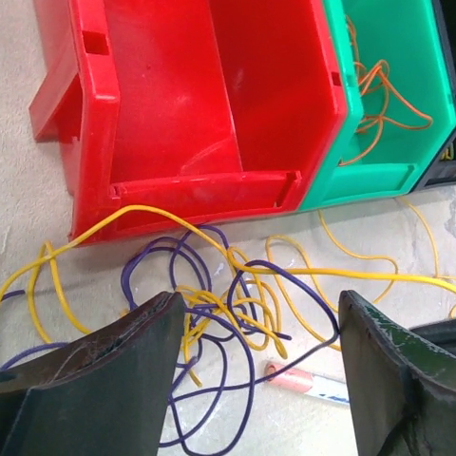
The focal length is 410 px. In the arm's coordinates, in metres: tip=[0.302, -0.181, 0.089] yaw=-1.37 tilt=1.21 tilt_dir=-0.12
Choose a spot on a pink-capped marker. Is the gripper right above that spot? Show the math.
Pink-capped marker: pixel (298, 380)
Going straight down, the gripper lands at: (164, 311)
Offset right in the picture ≈ 0.086 m
Offset up in the picture ≈ -0.037 m
Picture right, in the arm's axes = (cos(yaw), sin(yaw)) = (cos(-1.37), sin(-1.37)) = (0.199, -0.980)
Picture up, in the arm's axes = (-sin(yaw), cos(yaw)) = (0.980, 0.199)
Move = offset right × picture right + offset up × picture up = 0.086 × (0.199, -0.980) + (-0.037) × (0.980, 0.199) = (-0.019, -0.092) m
Goal = tip + move = (0.302, -0.181) + (-0.019, -0.092) = (0.283, -0.273) m
Distance to move = √((-0.019)² + (-0.092)²) = 0.094 m
Lined up (within 0.02 m)? 0.094 ≥ 0.02, so no
